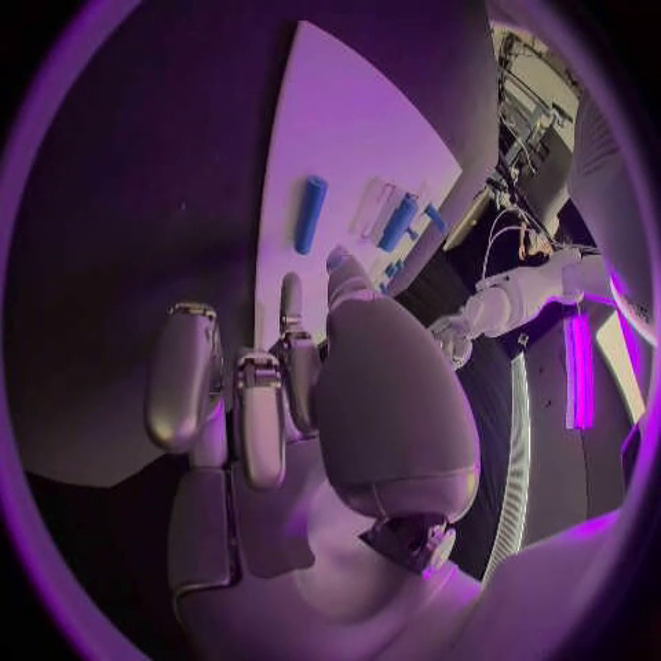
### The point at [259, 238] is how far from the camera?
around 12.4 centimetres

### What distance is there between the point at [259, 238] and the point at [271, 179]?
around 3.7 centimetres

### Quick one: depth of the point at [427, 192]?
around 23.7 centimetres

